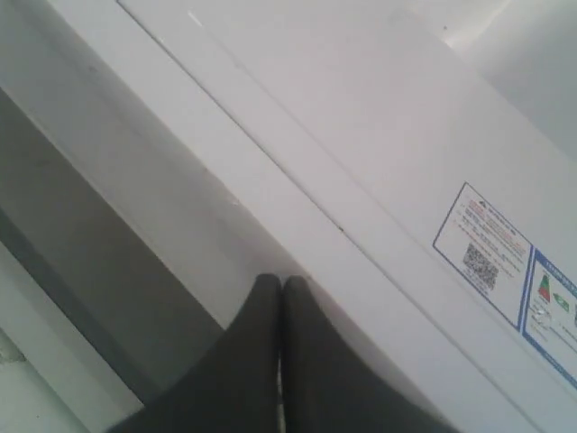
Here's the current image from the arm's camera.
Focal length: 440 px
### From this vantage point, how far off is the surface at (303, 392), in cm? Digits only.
7.0

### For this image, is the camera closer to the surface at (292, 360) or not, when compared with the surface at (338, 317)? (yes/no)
yes

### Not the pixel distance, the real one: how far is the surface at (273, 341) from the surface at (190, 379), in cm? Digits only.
2.0

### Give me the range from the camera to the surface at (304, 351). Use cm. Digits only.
8.3

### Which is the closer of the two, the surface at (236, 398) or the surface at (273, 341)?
surface at (236, 398)

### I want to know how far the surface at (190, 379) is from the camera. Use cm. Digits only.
7.2

